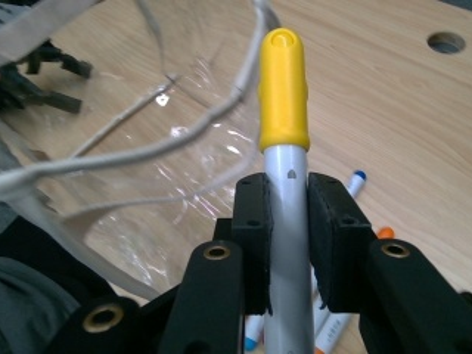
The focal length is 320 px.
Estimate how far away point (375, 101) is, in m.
0.403
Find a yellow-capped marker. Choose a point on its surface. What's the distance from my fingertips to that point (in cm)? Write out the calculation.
Where the fingertips would meet: at (284, 195), depth ≈ 11.2 cm
Yellow-capped marker: at (285, 89), depth ≈ 11.8 cm
Forward = object depth - fingertip depth = 11.8 - 11.2 = 0.6 cm
Right of the fingertips ≈ 0.1 cm
Down from the fingertips ≈ -3.9 cm
Total distance = √(forward² + right² + down²) = √(0.6² + 0.1² + (-3.9)²) = 3.9 cm
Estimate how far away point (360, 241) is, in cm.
7.5
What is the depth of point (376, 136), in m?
0.374
